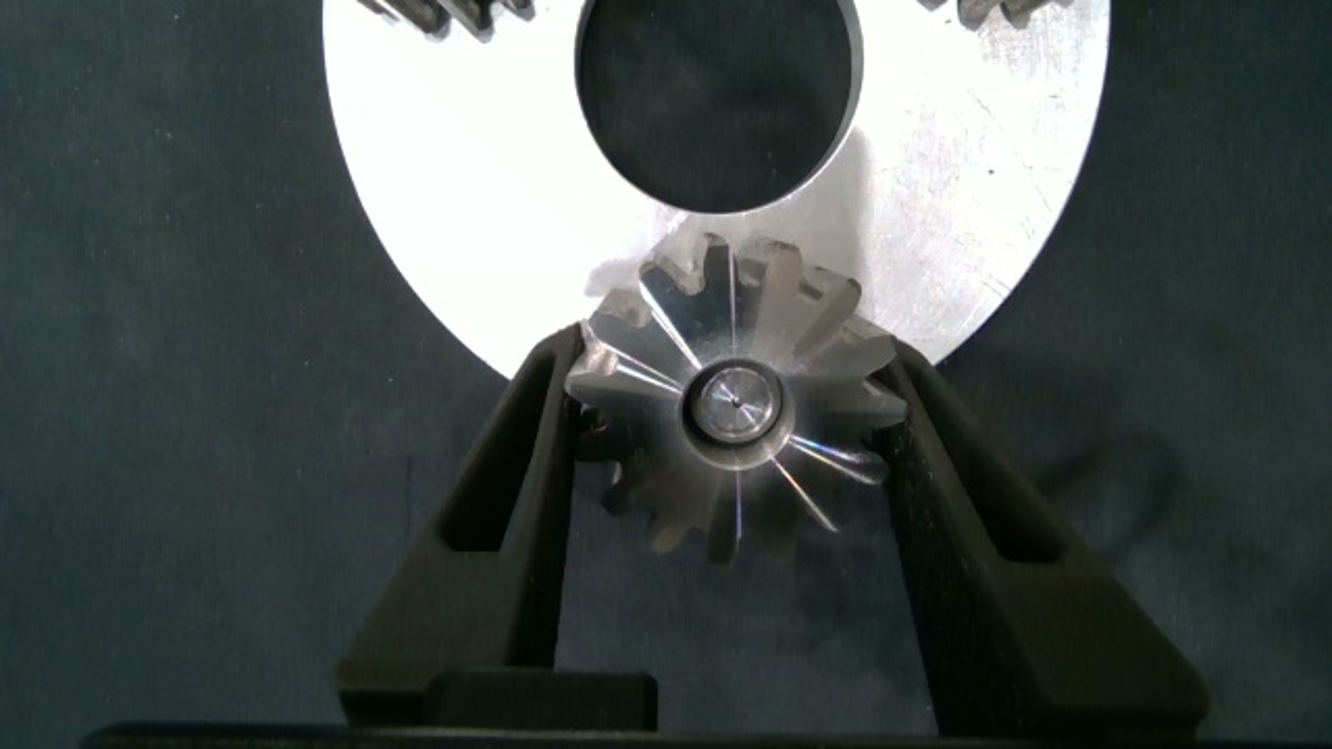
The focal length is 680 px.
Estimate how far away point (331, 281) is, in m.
0.13
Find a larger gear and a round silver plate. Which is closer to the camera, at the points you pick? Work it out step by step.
Larger gear: at (733, 356), depth ≈ 10.0 cm
Round silver plate: at (521, 229), depth ≈ 12.4 cm
Comparison: 10.0 < 12.4
Answer: larger gear
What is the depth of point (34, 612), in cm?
14.6
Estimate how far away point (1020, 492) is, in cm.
8.5
